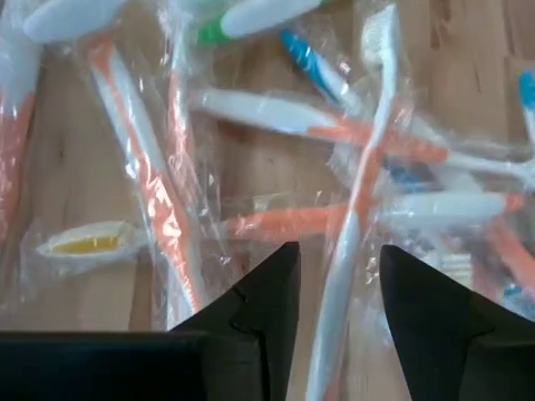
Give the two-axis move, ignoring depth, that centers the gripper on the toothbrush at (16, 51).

left: 12.3 centimeters, up: 6.3 centimeters

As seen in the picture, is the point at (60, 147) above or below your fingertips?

above

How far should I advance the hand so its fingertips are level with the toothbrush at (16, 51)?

about 5.2 centimeters

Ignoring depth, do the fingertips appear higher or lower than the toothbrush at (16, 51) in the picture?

lower

